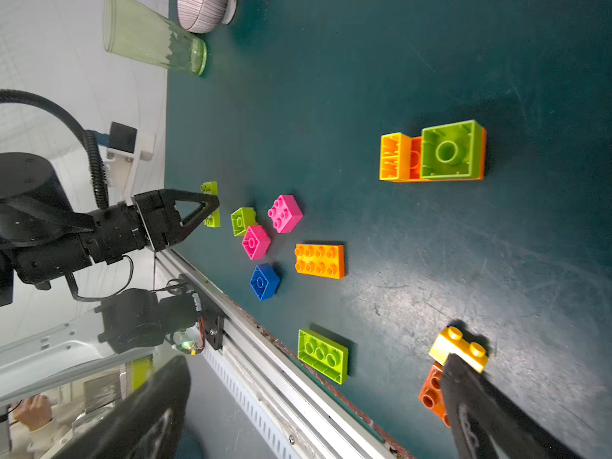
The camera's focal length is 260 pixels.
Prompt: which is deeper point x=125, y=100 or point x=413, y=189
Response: Point x=125, y=100.

